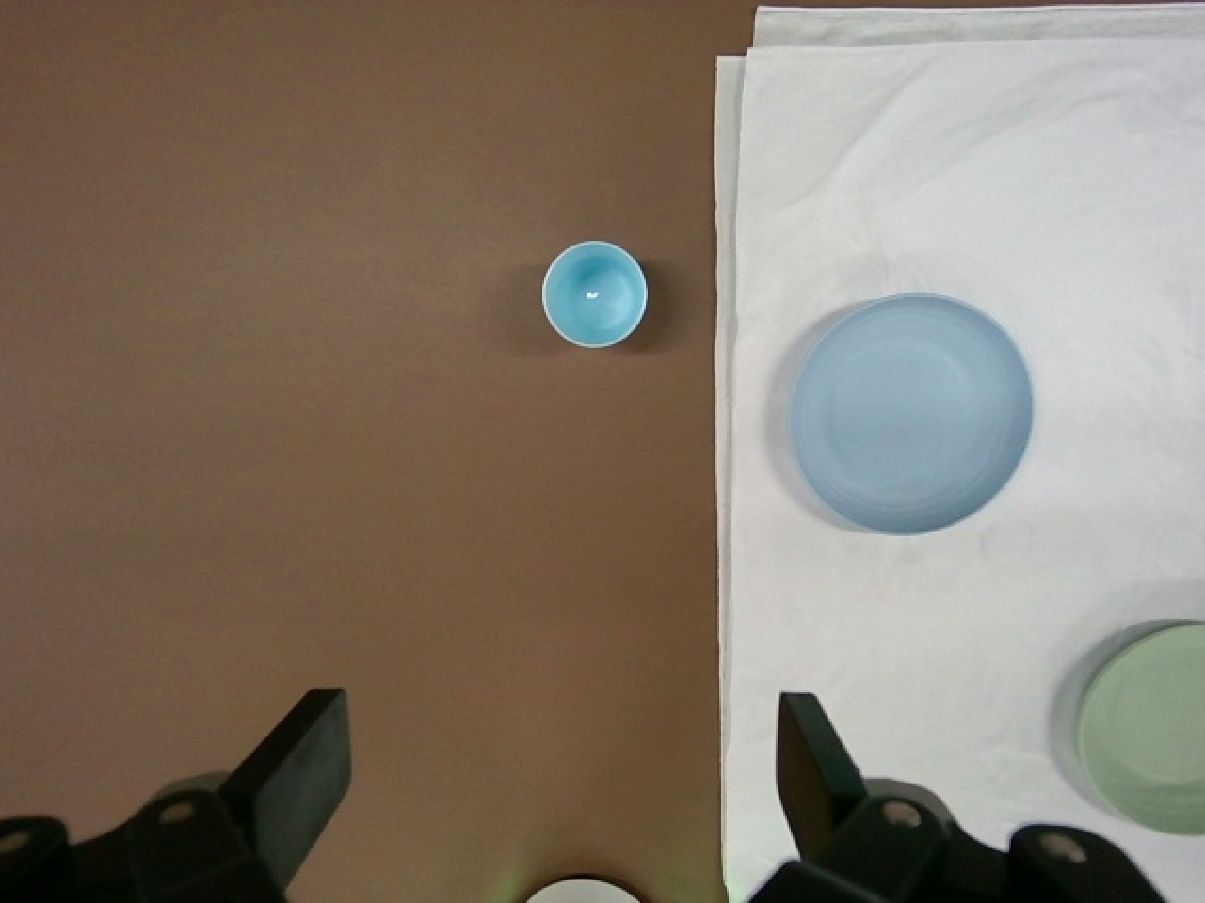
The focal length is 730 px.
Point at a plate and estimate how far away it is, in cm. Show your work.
Pixel: (914, 396)
Endpoints: (791, 413), (1032, 413)
Apparent span = 1032 - 791 = 241 px
Physical span ≈ 19.7 cm
Depth = focal length · physical span / apparent span = 730 · 19.7 / 241 = 59.7 cm
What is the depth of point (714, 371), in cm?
61.8
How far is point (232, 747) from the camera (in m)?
0.691
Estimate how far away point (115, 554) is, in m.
0.665
